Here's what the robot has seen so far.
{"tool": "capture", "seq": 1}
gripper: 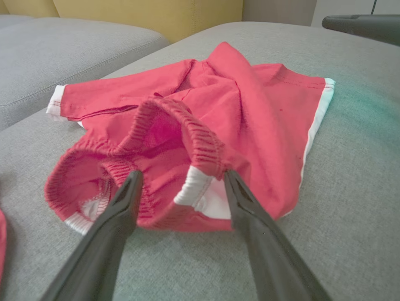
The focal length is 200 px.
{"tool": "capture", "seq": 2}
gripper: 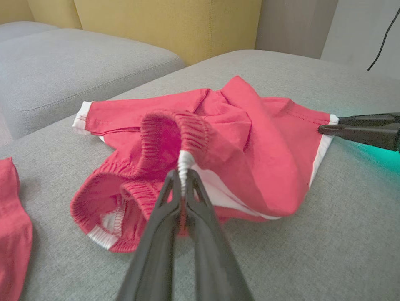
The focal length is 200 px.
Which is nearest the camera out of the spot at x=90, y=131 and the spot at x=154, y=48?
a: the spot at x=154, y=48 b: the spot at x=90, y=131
b
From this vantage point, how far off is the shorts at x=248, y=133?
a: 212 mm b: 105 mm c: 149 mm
a
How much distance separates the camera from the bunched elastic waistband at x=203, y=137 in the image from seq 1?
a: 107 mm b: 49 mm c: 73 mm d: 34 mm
a
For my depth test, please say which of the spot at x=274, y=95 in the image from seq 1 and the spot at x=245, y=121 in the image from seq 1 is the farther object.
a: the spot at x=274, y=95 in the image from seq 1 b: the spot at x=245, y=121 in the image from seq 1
a
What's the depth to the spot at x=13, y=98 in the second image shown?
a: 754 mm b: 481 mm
b
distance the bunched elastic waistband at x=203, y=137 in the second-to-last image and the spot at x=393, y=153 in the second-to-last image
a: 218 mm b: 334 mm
a
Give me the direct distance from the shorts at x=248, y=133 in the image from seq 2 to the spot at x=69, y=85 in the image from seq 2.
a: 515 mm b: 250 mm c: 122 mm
a
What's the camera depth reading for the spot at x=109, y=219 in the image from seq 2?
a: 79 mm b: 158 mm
b
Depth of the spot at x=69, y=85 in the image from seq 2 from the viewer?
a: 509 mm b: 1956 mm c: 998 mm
a
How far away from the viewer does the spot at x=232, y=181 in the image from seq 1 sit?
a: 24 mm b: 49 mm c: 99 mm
c
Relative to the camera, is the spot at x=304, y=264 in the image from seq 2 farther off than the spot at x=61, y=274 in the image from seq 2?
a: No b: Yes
b
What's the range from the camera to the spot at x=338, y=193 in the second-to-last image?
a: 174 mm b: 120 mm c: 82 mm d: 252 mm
a
